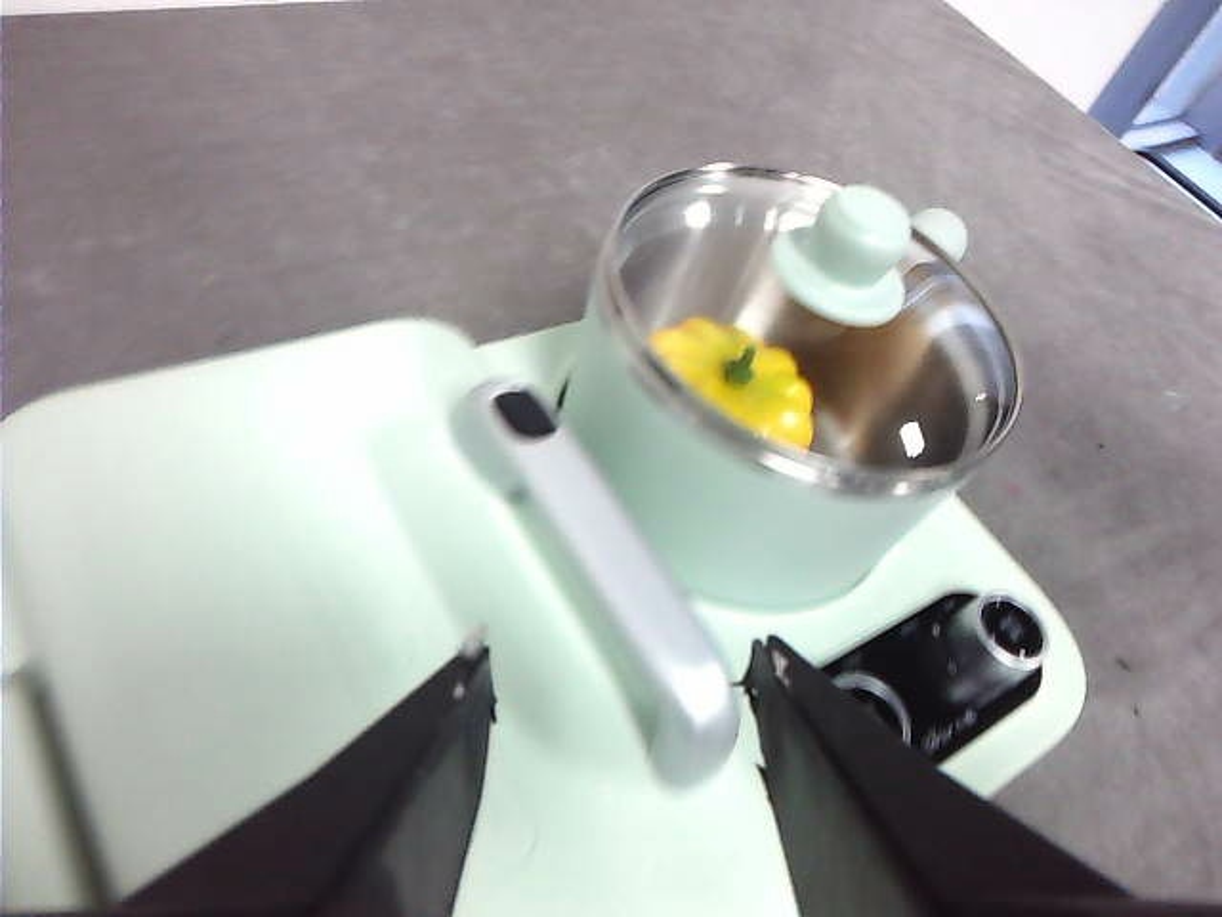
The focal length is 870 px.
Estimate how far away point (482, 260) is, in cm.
49.5
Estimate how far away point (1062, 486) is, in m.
0.52
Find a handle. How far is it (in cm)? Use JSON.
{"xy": [531, 459], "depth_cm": 26.3}
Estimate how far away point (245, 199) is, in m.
0.47
